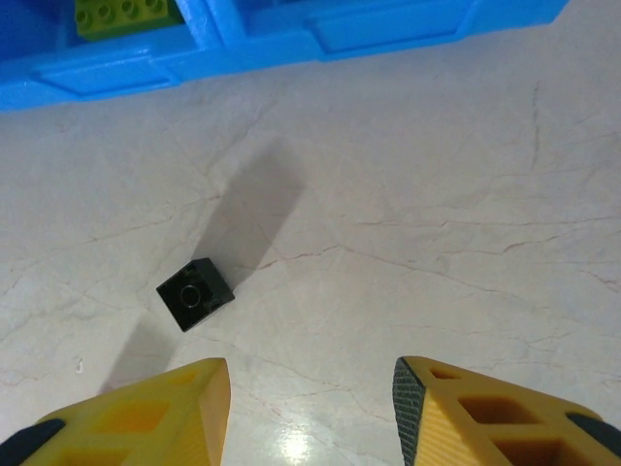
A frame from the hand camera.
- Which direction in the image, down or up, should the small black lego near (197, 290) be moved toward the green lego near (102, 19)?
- up
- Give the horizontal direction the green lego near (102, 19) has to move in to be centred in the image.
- right
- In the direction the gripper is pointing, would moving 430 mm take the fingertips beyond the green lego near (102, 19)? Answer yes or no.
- yes
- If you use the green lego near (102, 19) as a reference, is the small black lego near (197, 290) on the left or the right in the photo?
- right
